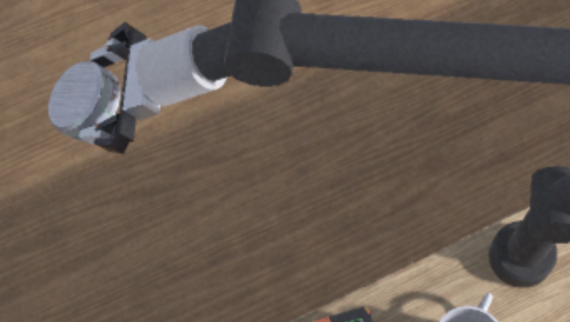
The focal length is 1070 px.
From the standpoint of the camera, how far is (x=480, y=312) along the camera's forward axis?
1329 mm

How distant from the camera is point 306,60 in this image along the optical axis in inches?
40.45

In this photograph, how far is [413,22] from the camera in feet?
3.302

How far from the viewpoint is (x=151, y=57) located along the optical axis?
1094 mm

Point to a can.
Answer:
(82, 99)
